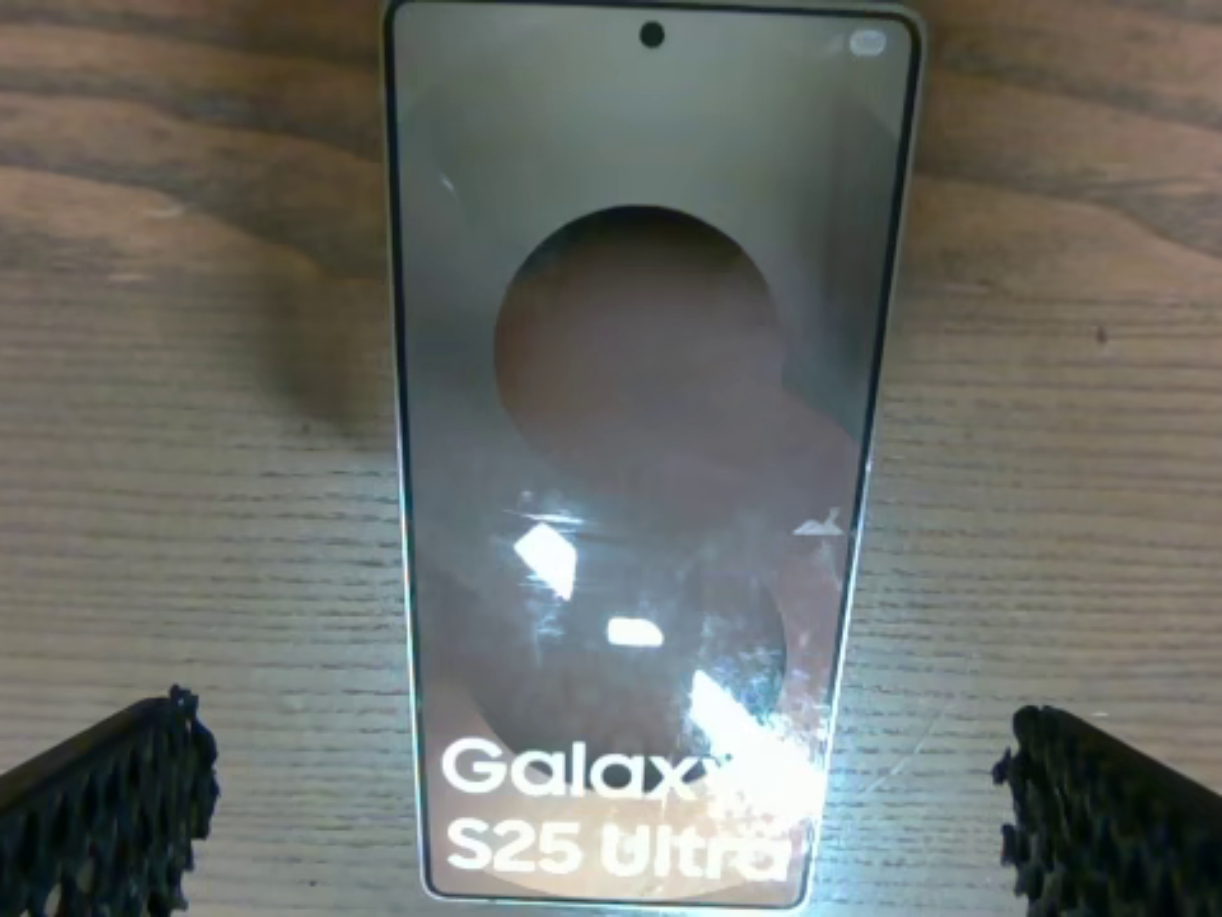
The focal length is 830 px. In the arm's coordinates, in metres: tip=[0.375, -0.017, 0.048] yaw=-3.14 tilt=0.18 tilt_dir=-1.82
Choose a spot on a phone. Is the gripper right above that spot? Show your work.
Phone: pixel (645, 436)
Going straight down, the gripper lands at: (607, 577)
Error right in the picture ≈ 0.006 m
Error up in the picture ≈ 0.025 m
Picture right, in the arm's axes = (cos(yaw), sin(yaw)) = (cos(-3.14), sin(-3.14)) = (-1.000, -0.002)
Picture up, in the arm's axes = (-sin(yaw), cos(yaw)) = (0.002, -1.000)
Move = error right · picture right + error up · picture up = 0.006 · (-1.000, -0.002) + 0.025 · (0.002, -1.000) = (-0.006, -0.025) m
New position = tip + move = (0.375, -0.017) + (-0.006, -0.025) = (0.369, -0.042) m
Length of the move = √((-0.006)² + (-0.025)²) = 0.026 m
Lined up (within 0.02 m)? 0.026 ≥ 0.02, so no
